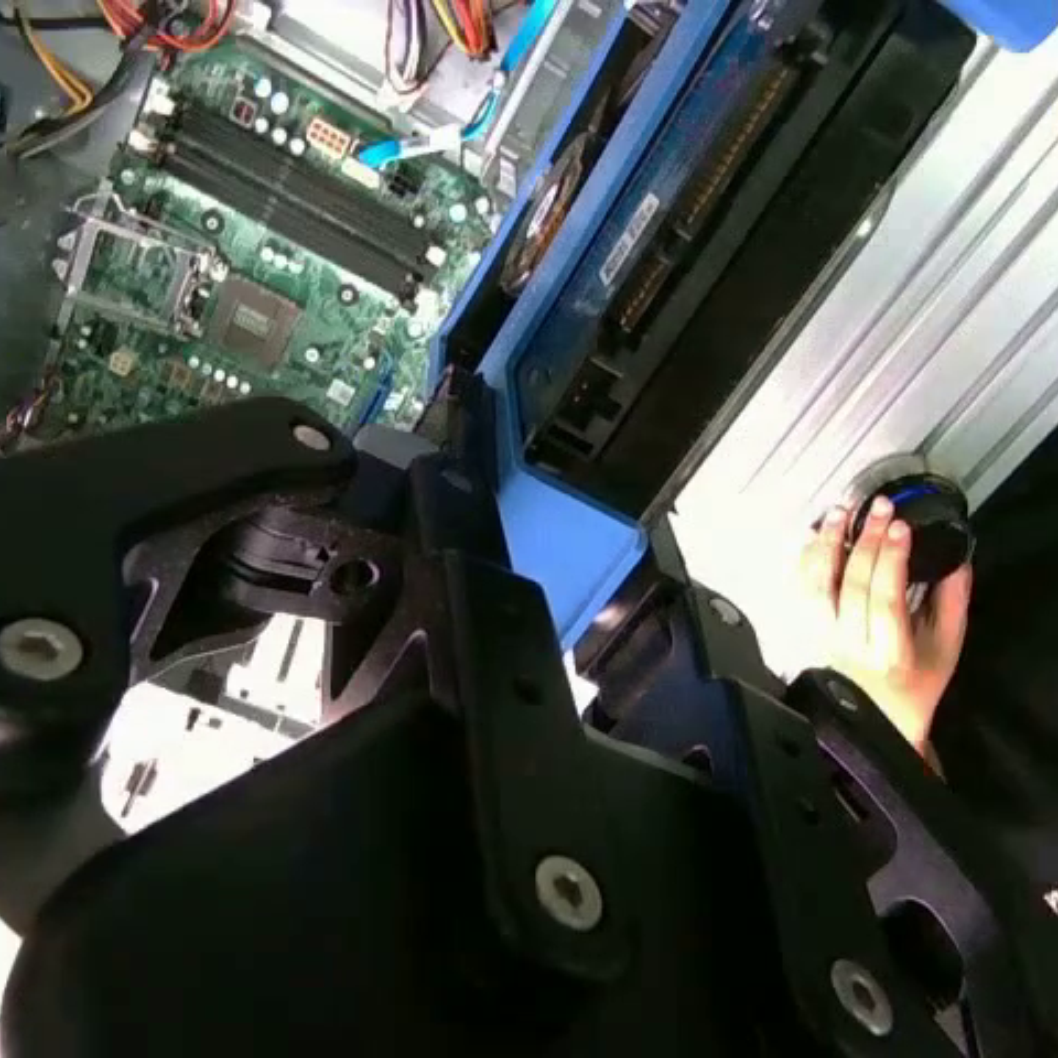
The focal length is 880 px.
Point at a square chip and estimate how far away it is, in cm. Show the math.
Pixel: (252, 320)
Opposite edges: (215, 306), (288, 337)
Span in pixels = √((288 − 215)² + (337 − 306)²) = 79 px
Physical span ≈ 4.0 cm
Depth = focal length × physical span / span in pixels = 880 × 4.0 / 79 = 44.6 cm
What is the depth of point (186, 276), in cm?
44.0
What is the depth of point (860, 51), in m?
0.109
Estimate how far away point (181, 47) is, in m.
0.372
